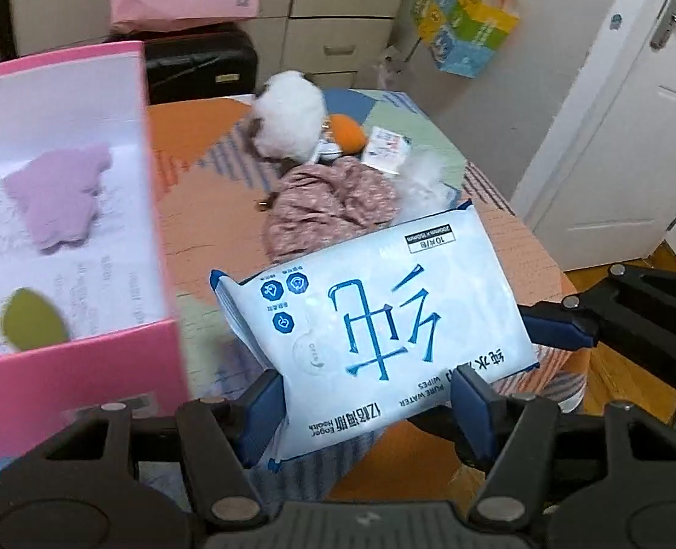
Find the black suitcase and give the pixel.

(203, 63)

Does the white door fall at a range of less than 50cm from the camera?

No

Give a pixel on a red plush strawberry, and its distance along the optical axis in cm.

Not visible

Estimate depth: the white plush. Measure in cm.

37.4

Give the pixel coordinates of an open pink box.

(28, 372)

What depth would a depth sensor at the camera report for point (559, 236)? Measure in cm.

115.9

